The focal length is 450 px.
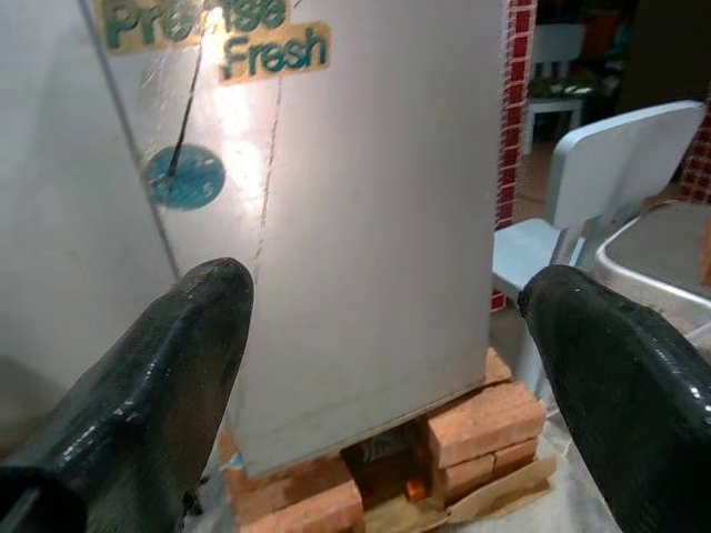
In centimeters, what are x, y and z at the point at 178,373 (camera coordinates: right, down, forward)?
(-2.6, 1.6, 6.7)

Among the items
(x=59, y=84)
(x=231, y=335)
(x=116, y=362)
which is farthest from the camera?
(x=59, y=84)

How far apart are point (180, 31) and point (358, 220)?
0.268 m

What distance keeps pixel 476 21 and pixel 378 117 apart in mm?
154

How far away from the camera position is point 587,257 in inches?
35.31

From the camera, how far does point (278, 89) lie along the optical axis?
0.449 meters

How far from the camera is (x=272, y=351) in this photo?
583 millimetres

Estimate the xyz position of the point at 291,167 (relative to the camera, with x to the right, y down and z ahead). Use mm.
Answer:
(-68, -103, 489)

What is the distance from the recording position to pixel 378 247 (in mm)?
578

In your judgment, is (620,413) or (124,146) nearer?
(620,413)

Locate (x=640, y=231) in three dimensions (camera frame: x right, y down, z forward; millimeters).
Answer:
(539, -59, 844)

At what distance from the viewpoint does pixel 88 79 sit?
397 mm

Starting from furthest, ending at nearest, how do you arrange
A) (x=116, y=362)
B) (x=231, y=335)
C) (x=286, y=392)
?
(x=286, y=392) → (x=231, y=335) → (x=116, y=362)

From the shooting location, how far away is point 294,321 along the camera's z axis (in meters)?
0.577

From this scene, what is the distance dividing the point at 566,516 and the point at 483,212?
597 mm

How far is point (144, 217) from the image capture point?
46.4cm

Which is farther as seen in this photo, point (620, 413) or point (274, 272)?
point (274, 272)

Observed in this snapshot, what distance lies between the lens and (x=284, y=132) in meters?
0.470

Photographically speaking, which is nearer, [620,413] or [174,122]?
[620,413]

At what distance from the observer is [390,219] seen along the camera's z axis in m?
0.569

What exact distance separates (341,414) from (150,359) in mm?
662

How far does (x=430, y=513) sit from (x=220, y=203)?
67.4cm

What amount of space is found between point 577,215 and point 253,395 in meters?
0.627
